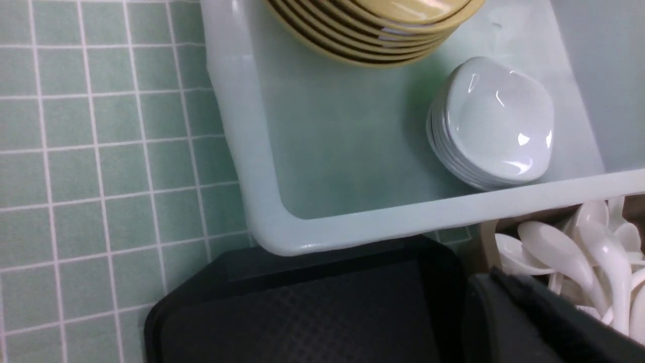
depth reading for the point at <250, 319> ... 0.398 m.
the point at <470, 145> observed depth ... 0.438 m.
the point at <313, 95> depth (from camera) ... 0.474 m.
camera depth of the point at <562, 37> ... 0.597 m.
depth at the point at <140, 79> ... 0.428 m.
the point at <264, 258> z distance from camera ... 0.387 m.
